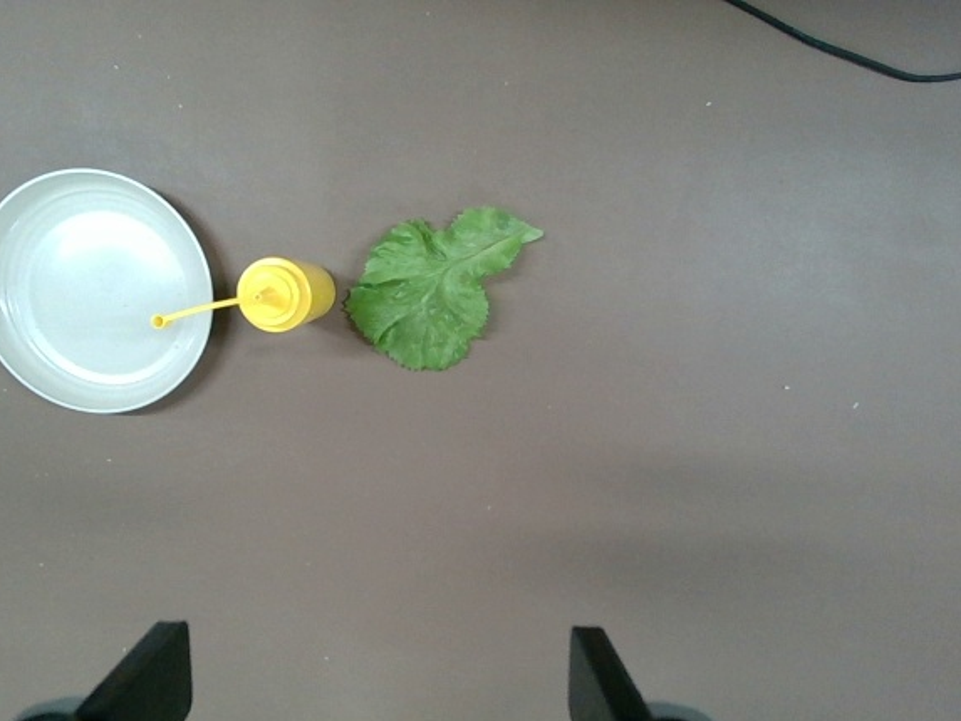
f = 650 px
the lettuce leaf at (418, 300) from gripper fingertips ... 0.405 m.
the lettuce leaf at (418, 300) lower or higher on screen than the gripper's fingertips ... Higher.
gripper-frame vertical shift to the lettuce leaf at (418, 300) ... 0.102 m up.
